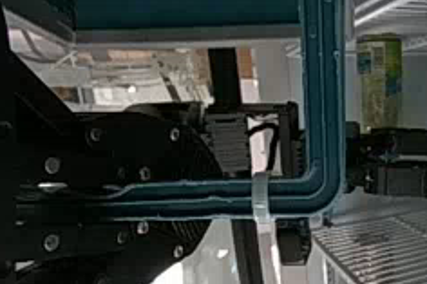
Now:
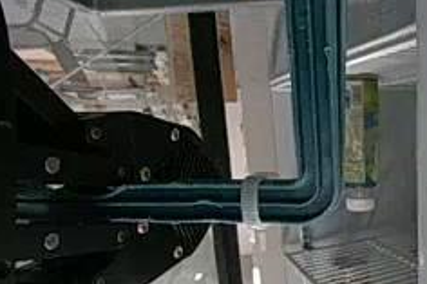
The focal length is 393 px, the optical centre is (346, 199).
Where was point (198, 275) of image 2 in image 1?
[221, 252]
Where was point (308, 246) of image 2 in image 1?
[327, 223]
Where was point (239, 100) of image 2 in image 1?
[254, 69]
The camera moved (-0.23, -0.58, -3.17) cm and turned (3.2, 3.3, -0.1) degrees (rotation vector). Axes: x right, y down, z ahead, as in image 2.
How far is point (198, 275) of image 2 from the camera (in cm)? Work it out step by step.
Same point in image 1: (221, 252)
Lens distortion: small
Without the rotation = (221, 252) rotated by (-3.2, -3.3, 0.1) degrees = (194, 276)
Disparity in x = 194 - 198 = -4 px, too small to triangulate
Estimated depth: about 67.5 cm
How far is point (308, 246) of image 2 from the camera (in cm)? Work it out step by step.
Same point in image 1: (327, 223)
Lens distortion: small
Without the rotation = (327, 223) rotated by (-3.2, -3.3, 0.1) degrees = (304, 245)
Disparity in x = 304 - 308 = -4 px, too small to triangulate
Estimated depth: about 71.6 cm
